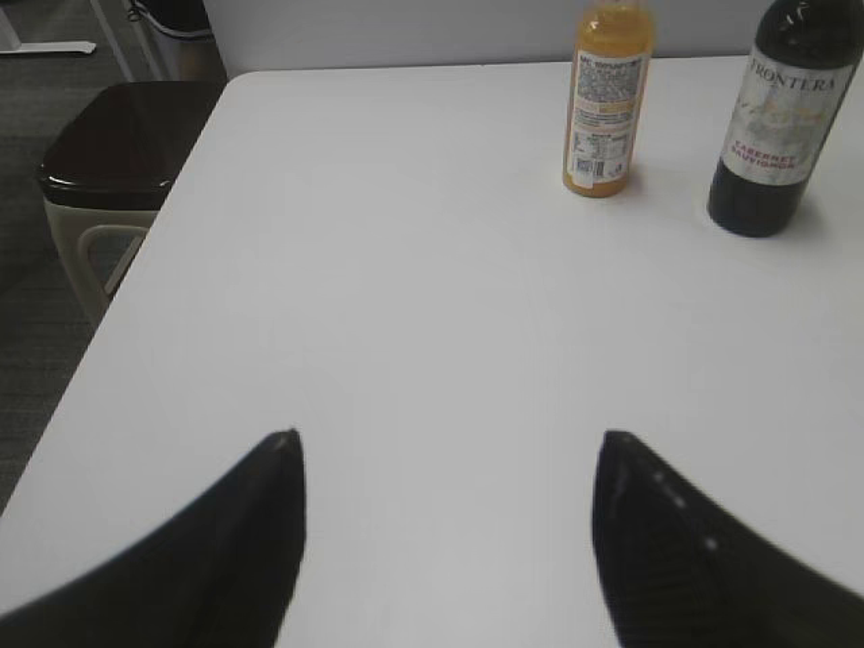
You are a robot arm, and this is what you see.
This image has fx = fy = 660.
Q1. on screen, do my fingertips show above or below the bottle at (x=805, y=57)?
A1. Below.

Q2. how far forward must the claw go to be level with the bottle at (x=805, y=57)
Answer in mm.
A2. 270 mm.

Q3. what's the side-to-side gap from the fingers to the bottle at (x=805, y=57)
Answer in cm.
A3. 18.8 cm to the right.

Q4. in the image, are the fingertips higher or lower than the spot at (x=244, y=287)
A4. Lower.

